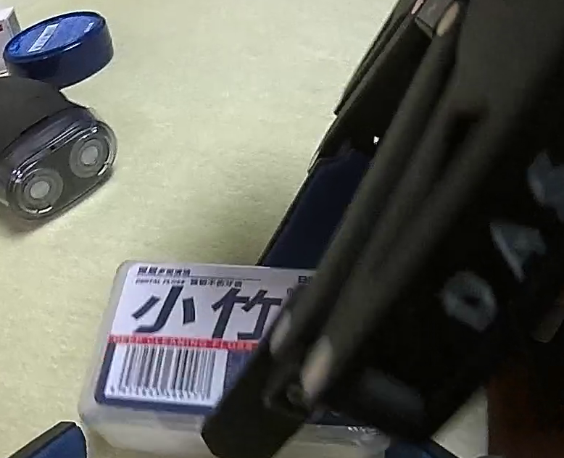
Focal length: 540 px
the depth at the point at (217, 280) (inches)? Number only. 5.9
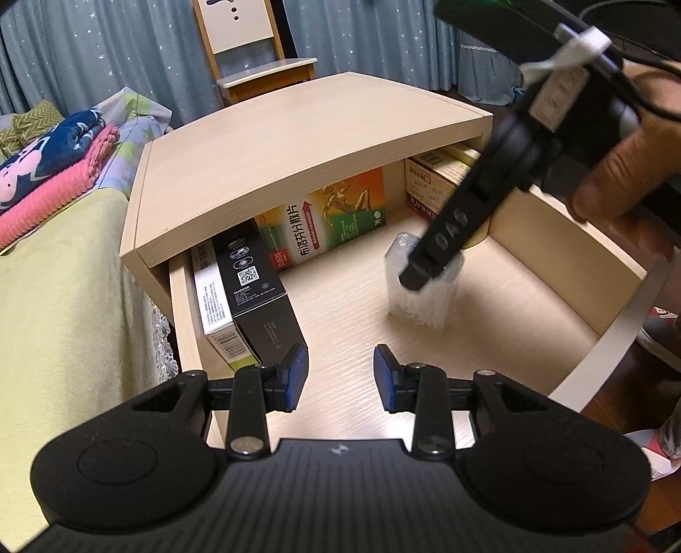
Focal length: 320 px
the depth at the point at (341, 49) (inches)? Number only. 55.2
